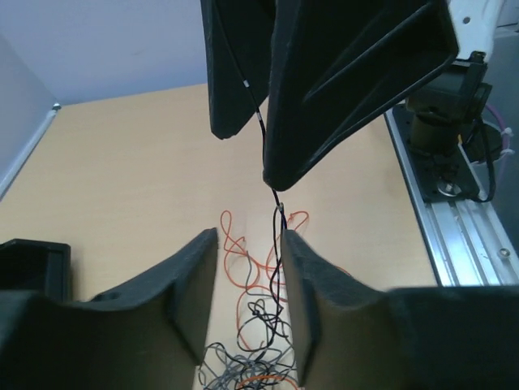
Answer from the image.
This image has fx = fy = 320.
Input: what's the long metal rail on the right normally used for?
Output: mounting or guiding equipment along it
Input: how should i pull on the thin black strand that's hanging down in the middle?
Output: gently and slowly, so it doesn't snag or tighten knots
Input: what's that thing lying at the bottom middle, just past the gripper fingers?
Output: a tangle of black and orange cords
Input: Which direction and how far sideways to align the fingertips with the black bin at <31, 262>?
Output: left 315 millimetres
